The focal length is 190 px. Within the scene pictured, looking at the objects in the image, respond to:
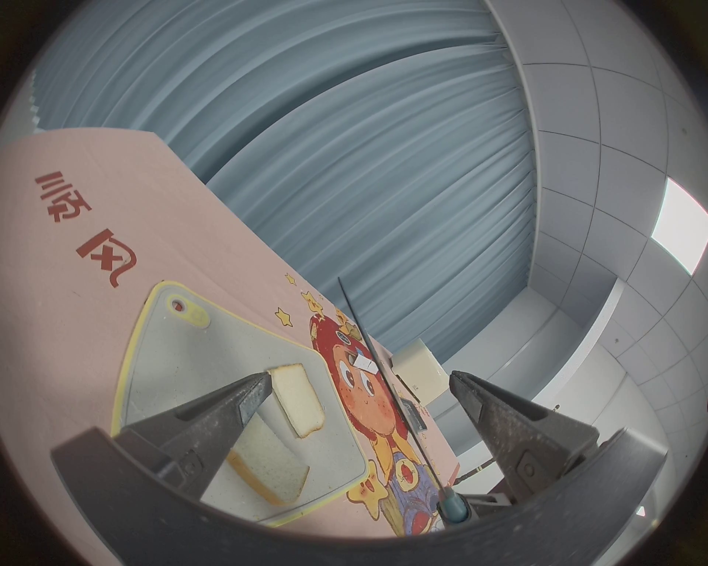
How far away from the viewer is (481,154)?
1.03 metres

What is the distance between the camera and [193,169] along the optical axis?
574 millimetres

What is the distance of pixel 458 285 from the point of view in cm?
164.6

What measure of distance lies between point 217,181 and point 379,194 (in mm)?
789

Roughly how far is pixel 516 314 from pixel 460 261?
1908 millimetres

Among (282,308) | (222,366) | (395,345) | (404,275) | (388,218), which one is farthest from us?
(395,345)

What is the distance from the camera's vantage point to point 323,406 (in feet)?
0.70

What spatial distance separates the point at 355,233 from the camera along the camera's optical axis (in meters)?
1.05

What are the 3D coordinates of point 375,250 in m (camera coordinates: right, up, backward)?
(0.137, 0.194, -1.157)

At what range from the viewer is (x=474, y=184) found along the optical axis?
3.733ft

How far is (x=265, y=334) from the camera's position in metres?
0.22

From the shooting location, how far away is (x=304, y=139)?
70.1 centimetres

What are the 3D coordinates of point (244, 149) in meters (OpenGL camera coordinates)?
(-0.428, 0.523, -0.597)

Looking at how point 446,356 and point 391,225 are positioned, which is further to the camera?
point 446,356

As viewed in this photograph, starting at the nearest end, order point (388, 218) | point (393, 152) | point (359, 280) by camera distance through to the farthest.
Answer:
point (393, 152), point (388, 218), point (359, 280)

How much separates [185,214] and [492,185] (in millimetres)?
1771

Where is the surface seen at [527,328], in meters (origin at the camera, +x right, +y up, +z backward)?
(2.526, -0.673, -2.153)

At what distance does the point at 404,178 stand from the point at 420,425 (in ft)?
3.68

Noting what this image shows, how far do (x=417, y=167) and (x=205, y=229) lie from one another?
1.09 m

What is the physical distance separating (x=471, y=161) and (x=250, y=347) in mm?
1530

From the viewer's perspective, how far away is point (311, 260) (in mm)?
1048

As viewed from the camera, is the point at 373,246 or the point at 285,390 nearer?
the point at 285,390

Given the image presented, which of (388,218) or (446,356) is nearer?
(388,218)
